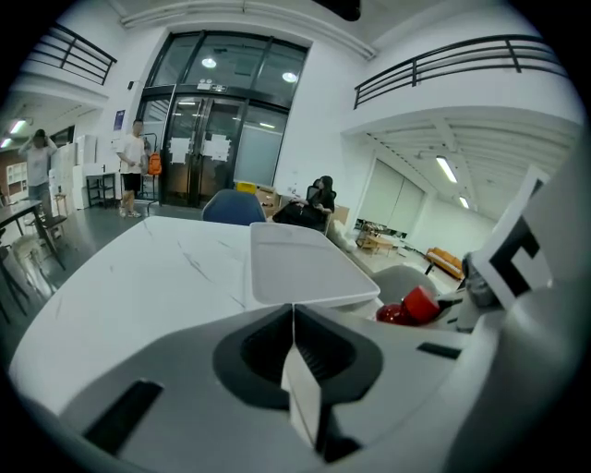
The real-world distance between the point at [343, 200] and the point at [363, 202] is approximately 2.5 feet.
The distance separating the point at [404, 238] and the point at [379, 284] is roughly 20.6 feet.
The point at [379, 284] appears at a camera distance of 1.9 feet.
Between the point at [363, 202] and the point at [381, 279], the one that lies farther from the camera is the point at [363, 202].
